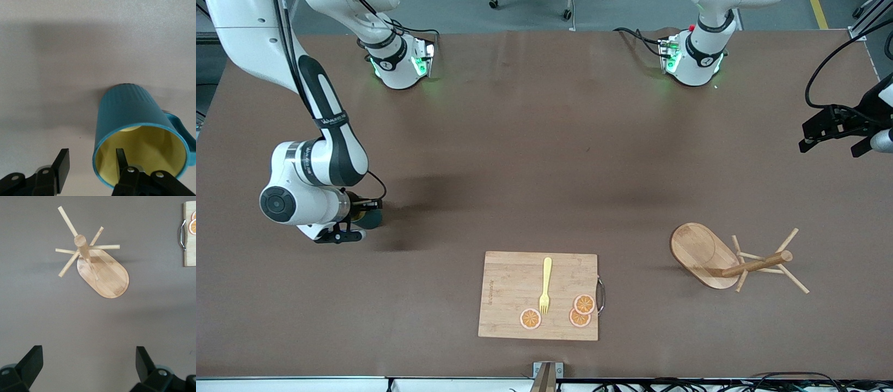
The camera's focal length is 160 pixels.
From pixel x=26, y=18, how far is the cup seen at x=134, y=122? [inches] Number only.
=> 6.0
What is the direct line distance between pixel x=63, y=37 and pixel x=67, y=154? [inches] Number only.
=> 4.8
What is the direct line distance between pixel x=123, y=157 and pixel x=114, y=11? [inches] Number only.
=> 5.6
In three-dimensional space, how far apart are pixel x=61, y=19 and pixel x=26, y=59? [inches] Number only.
=> 2.4
Which object has the greater depth, pixel x=67, y=154 or the cup seen at x=134, y=122?
=> pixel x=67, y=154
How far away from the viewer does pixel x=61, y=19 sit? [inches] Number only.
=> 6.6
What is the distance between the camera and pixel x=26, y=18? [inches] Number only.
=> 6.6
